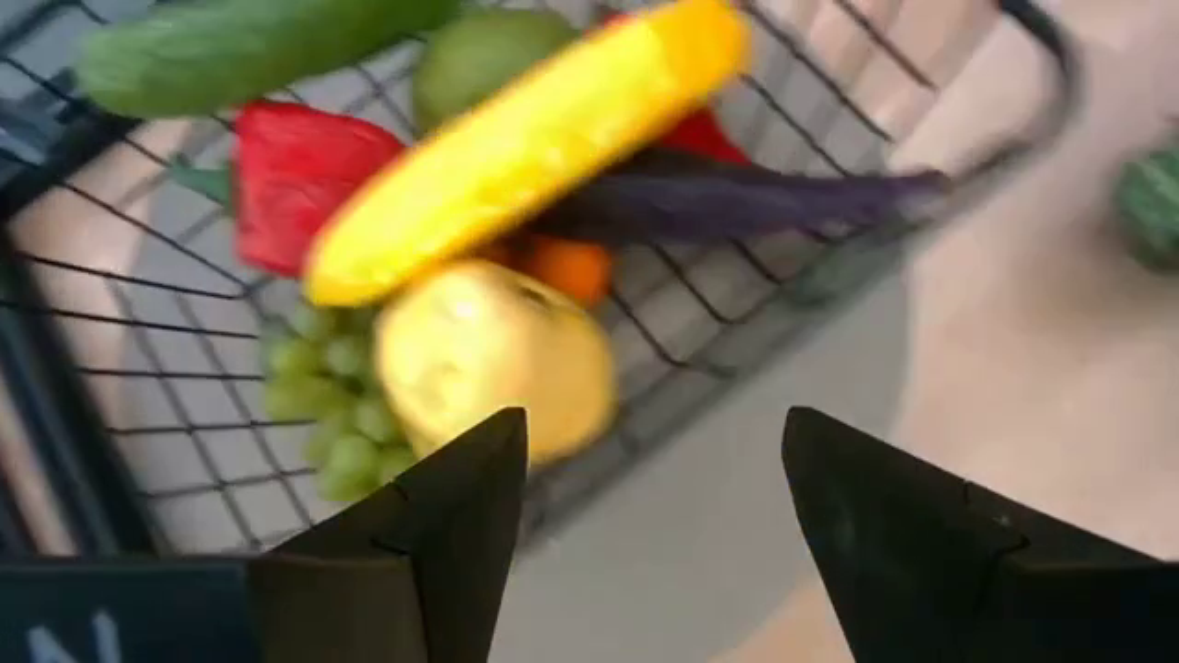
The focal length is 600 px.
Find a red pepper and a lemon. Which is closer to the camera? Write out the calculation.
Red pepper: pixel (293, 170), depth ≈ 20.0 cm
Lemon: pixel (492, 354), depth ≈ 15.6 cm
Depths: 15.6 < 20.0
Closer: lemon
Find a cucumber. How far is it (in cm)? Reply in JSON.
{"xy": [240, 45], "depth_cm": 18.7}
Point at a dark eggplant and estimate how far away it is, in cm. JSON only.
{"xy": [739, 199], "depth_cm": 20.7}
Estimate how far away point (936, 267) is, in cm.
25.5
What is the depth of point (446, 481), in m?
0.07
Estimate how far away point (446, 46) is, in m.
0.22
